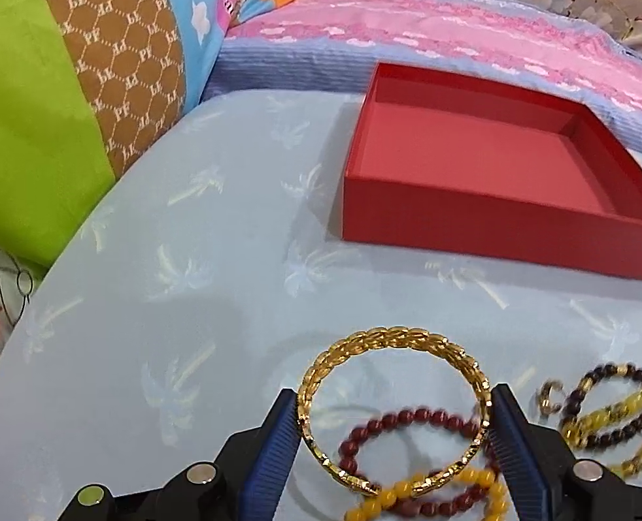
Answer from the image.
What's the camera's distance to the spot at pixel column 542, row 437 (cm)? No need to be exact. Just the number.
8
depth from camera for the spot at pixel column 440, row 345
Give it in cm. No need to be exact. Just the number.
13
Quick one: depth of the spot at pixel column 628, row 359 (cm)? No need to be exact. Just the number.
18
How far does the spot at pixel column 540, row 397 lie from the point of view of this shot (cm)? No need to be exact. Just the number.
17
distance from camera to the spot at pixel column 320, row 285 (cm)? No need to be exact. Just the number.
23
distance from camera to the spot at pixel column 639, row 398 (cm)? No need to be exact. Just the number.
16
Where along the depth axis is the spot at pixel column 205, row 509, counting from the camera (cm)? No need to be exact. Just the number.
7
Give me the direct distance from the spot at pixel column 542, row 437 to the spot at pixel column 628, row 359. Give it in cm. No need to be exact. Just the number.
17
